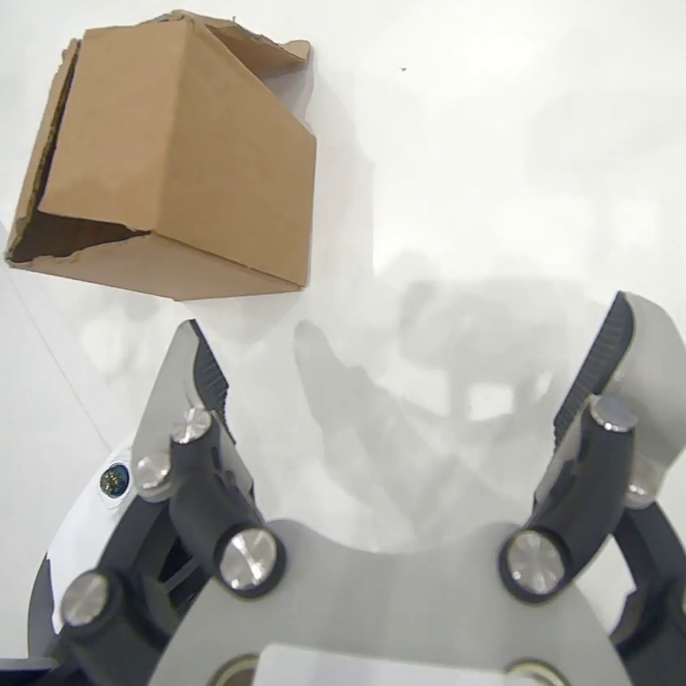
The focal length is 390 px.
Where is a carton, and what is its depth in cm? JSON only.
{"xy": [181, 155], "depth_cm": 11.9}
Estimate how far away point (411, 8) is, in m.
0.19
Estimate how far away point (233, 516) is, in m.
0.07
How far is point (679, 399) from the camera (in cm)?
7.4
